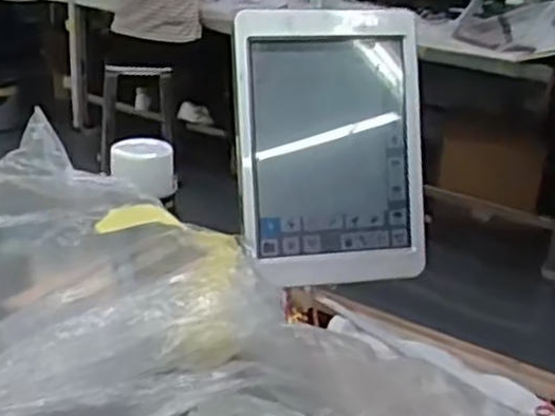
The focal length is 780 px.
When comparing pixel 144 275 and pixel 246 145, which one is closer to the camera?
pixel 144 275

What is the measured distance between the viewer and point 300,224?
0.61 m

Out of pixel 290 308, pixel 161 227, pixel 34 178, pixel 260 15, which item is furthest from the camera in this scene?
pixel 290 308

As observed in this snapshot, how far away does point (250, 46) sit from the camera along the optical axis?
1.929ft

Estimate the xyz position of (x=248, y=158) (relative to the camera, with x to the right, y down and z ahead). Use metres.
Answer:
(-0.022, -0.037, 0.589)

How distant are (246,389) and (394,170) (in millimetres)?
276

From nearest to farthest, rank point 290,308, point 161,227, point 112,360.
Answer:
point 112,360
point 161,227
point 290,308

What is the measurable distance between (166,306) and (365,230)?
0.819 ft

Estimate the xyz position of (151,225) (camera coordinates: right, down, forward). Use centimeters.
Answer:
(-7.4, 1.0, 45.6)

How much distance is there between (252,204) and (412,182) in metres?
0.13

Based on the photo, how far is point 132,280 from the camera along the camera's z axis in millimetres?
462

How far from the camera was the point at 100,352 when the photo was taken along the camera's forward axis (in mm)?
410

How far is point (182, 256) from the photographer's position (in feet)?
1.47

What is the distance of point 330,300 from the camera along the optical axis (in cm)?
87.0

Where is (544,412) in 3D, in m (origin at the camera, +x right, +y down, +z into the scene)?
(0.232, 0.177, 0.687)

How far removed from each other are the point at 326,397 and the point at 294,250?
0.698 ft

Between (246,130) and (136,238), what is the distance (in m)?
0.16

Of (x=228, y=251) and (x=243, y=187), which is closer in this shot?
(x=228, y=251)

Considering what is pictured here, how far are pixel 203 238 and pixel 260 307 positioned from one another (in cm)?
5.4

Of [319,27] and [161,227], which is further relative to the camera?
[319,27]

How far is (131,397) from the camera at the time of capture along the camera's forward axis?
1.265 ft

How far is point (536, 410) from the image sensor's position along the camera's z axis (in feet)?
2.26

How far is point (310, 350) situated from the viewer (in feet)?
1.40
